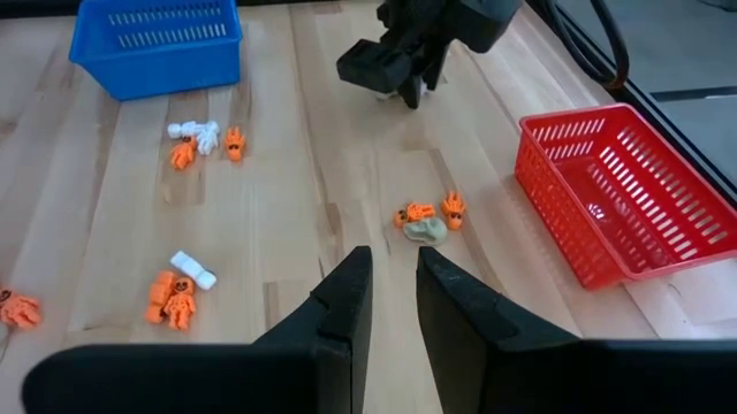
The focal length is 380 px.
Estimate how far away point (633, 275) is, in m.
0.236
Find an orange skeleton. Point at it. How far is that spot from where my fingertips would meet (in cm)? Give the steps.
Where the fingertips would meet: pixel (403, 270), depth ≈ 10.9 cm
Orange skeleton: pixel (19, 306), depth ≈ 24.8 cm
Forward = object depth - fingertip depth = 24.8 - 10.9 = 13.9 cm
Right of the fingertips ≈ -24.2 cm
Down from the fingertips ≈ 4.8 cm
Total distance = sqrt(forward^2 + right^2 + down^2) = sqrt(13.9^2 + (-24.2)^2 + 4.8^2) = 28.3 cm
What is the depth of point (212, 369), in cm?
3.5
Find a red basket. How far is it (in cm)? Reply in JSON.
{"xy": [640, 223], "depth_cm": 31.9}
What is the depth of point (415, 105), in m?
0.392
